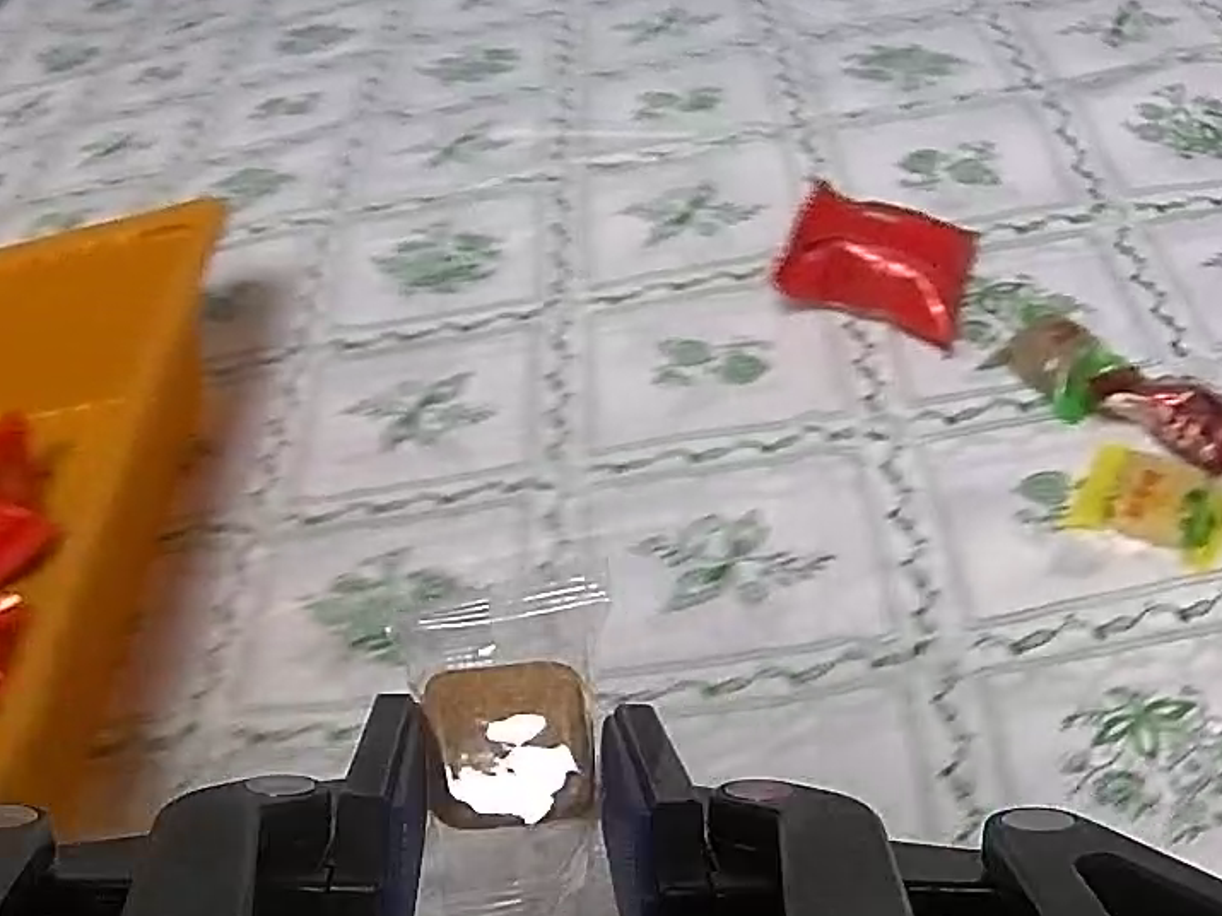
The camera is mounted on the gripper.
The orange tray at 74,328 gets reached by a sideways scan starting at the image centre if the scan goes which way, right or left?
left

If you stood in front of the camera facing into its lens, which hand would be on the side of the red packet at 872,258: left or right?
left

